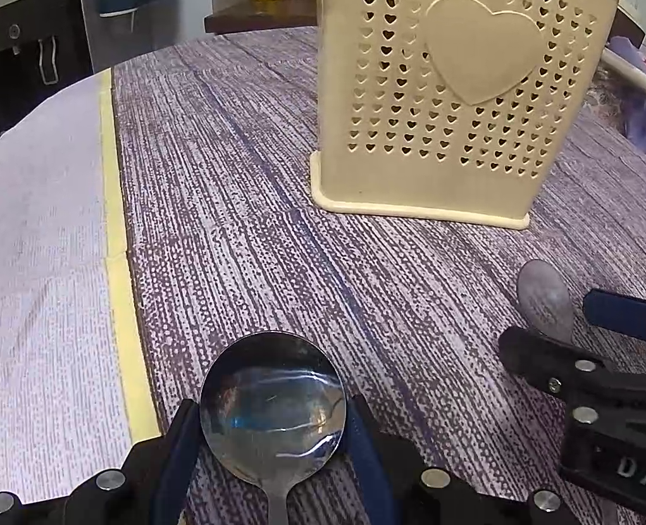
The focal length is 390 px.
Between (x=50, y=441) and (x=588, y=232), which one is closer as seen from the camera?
(x=50, y=441)

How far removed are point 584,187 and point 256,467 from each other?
0.32 m

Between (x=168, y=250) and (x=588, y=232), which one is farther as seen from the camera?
(x=588, y=232)

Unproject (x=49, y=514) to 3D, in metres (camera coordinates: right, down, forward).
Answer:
(-0.058, 0.054, 0.055)

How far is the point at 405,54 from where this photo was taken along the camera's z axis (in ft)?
0.47

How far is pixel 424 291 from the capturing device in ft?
0.55

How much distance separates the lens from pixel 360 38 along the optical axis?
0.14 m

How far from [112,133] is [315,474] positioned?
270 mm

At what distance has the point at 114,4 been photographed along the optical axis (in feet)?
1.68

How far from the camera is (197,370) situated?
13.1cm

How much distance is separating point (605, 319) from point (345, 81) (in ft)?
0.54

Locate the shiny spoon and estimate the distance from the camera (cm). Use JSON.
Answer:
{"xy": [272, 414], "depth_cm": 10.8}

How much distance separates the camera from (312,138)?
25.7cm

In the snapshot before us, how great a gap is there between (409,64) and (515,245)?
11.4cm

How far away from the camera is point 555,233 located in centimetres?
21.5

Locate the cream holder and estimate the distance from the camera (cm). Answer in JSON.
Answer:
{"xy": [447, 72], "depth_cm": 14.6}

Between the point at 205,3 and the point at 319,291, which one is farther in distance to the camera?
the point at 205,3

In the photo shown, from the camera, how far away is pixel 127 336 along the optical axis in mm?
137

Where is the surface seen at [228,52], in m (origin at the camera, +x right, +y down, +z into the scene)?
(-0.105, -0.260, 0.415)
